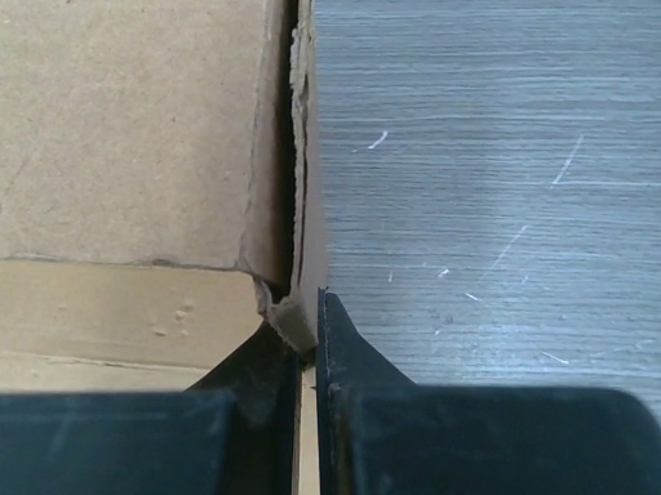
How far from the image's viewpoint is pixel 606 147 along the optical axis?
0.817 ft

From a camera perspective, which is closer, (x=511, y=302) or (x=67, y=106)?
(x=67, y=106)

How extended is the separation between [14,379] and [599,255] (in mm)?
290

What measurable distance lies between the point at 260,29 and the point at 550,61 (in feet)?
0.729

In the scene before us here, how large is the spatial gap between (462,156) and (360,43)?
0.255 ft

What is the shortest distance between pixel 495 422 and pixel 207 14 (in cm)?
6.9

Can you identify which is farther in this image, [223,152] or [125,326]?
[125,326]

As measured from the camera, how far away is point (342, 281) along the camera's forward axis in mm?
249

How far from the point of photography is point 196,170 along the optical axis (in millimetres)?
71

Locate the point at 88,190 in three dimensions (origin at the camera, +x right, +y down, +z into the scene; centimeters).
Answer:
(-3.4, -0.8, 7.0)

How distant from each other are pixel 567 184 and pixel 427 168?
6.8 centimetres

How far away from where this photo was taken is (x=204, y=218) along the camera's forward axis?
0.070m

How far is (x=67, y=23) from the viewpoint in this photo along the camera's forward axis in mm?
75

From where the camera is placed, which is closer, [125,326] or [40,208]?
[40,208]

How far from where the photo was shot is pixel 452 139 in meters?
0.252

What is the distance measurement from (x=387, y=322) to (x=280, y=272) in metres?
0.167

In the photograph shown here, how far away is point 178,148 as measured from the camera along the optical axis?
0.071m

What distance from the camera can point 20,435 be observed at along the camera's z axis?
32 millimetres

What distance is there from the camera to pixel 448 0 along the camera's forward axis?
0.841 feet

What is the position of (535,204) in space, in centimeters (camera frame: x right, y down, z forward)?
(9.9, -2.1, 24.8)

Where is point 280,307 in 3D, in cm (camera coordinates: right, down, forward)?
(-0.9, 1.1, 8.9)
